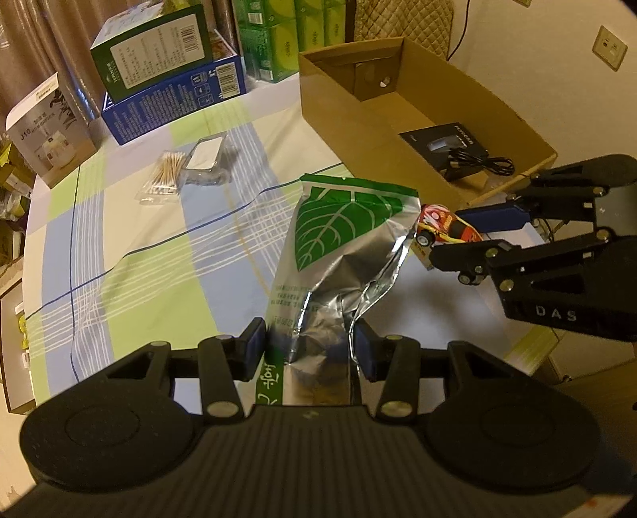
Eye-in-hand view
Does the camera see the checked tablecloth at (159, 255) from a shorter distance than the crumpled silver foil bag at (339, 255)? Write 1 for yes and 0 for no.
0
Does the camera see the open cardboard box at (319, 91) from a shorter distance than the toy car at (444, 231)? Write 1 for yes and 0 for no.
0
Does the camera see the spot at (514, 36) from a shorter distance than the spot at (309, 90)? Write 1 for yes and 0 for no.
0
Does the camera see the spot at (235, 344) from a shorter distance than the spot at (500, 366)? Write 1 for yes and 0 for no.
0
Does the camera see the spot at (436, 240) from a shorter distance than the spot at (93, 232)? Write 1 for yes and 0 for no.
1
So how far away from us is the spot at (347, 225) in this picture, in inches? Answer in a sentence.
That's 6.0 in.
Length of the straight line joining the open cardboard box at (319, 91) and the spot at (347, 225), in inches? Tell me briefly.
Best guess: 12.3 in.
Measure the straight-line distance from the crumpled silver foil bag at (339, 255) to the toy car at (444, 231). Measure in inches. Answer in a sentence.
It comes to 3.3 in.
